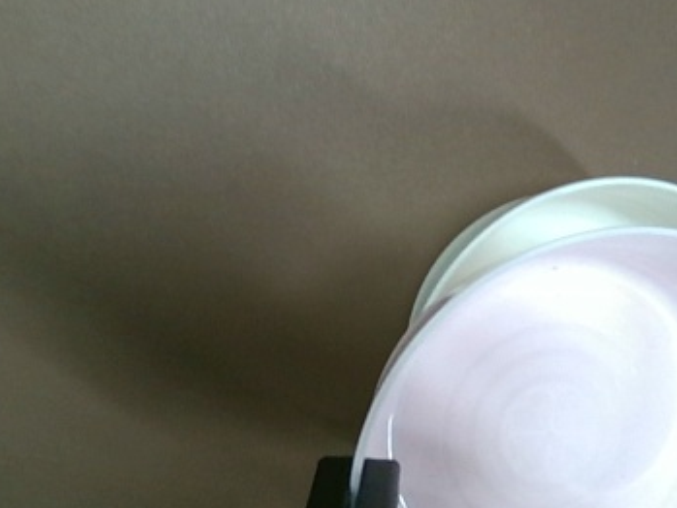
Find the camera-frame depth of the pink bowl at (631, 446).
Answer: 19.2 cm
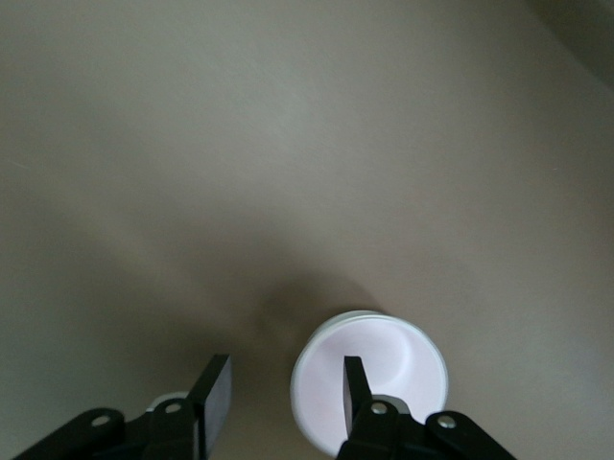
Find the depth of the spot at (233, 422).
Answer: 33.5 cm
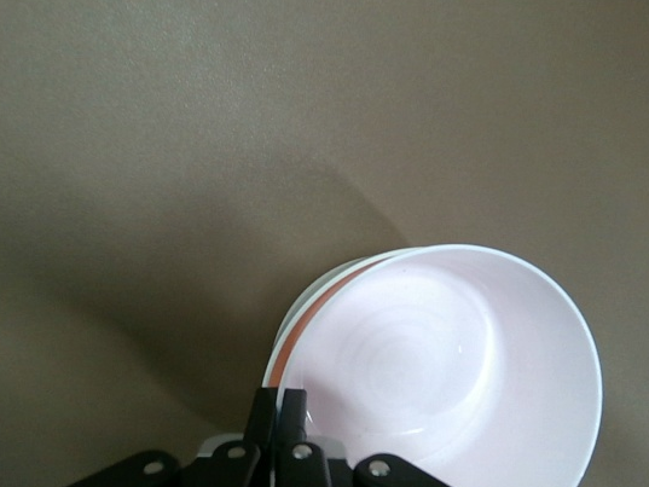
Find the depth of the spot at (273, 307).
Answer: 20.1 cm
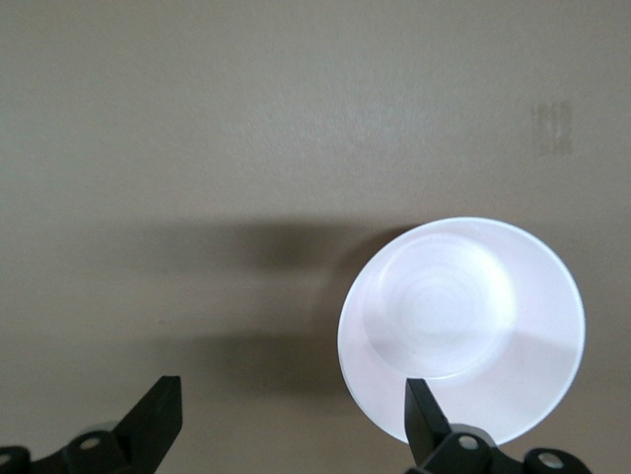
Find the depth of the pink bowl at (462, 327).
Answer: 22.7 cm
